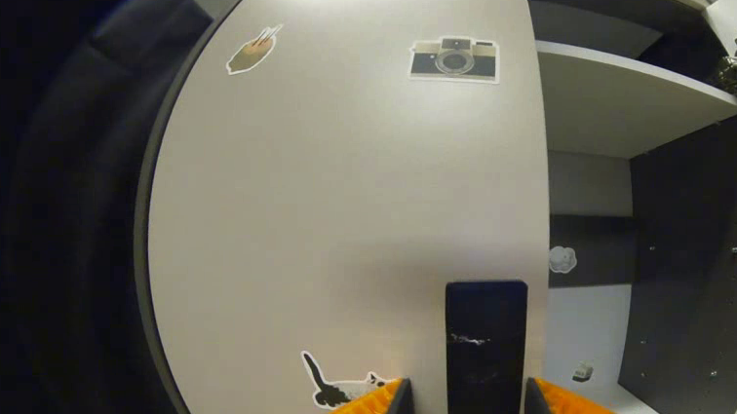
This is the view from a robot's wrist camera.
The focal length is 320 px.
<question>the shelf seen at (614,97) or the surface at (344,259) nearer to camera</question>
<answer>The surface at (344,259)</answer>
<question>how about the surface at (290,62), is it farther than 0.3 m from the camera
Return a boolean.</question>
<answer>False</answer>
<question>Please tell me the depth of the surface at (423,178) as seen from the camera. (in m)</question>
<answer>Approximately 0.153 m</answer>
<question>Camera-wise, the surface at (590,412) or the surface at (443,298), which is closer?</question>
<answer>The surface at (590,412)</answer>
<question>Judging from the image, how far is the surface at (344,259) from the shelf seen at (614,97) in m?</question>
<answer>Approximately 0.283 m</answer>
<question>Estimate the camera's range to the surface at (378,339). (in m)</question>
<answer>Approximately 0.146 m</answer>
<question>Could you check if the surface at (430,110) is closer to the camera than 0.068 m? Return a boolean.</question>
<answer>False</answer>
